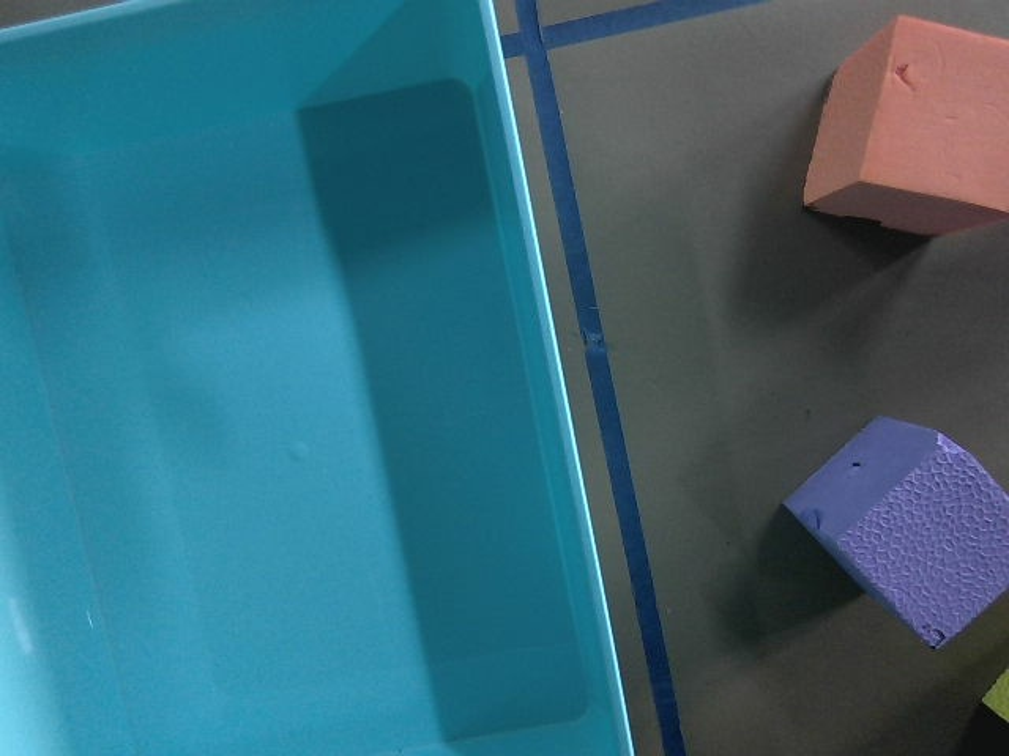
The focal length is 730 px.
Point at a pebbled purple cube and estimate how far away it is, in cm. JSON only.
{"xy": [902, 504], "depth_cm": 28.2}
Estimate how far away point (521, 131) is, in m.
0.326
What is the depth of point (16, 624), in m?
0.316
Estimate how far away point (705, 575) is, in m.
0.342
